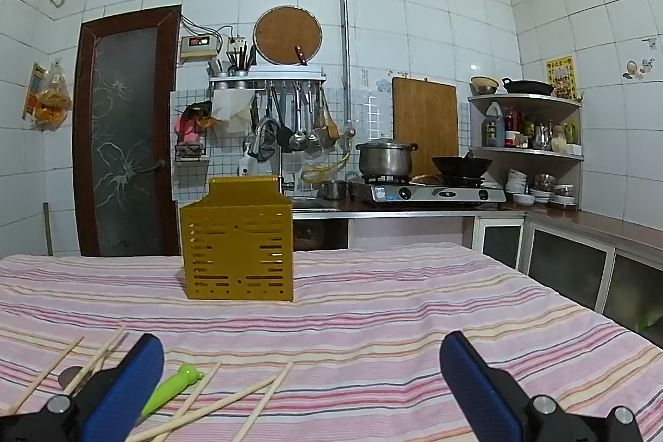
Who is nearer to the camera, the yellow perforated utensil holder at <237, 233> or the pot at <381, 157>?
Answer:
The yellow perforated utensil holder
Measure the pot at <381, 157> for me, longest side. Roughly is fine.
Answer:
9 inches
